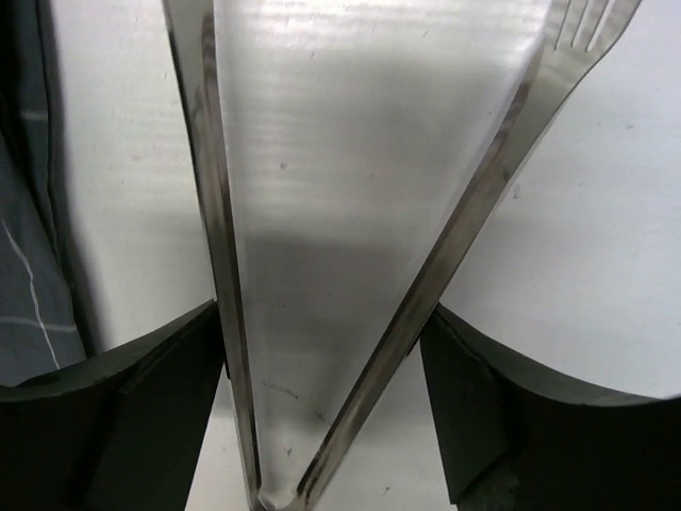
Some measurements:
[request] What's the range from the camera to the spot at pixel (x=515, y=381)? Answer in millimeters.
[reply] Depth: 79 millimeters.
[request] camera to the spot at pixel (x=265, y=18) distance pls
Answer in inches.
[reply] Maybe 4.3 inches.
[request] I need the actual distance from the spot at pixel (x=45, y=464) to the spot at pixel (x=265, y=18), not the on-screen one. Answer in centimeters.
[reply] approx 10.8 centimeters
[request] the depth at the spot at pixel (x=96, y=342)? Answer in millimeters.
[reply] 154 millimeters.
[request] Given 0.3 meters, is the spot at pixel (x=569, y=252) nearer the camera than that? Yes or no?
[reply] Yes.
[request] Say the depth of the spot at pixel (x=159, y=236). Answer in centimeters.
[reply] The camera is 13.6 centimeters from the spot at pixel (x=159, y=236).
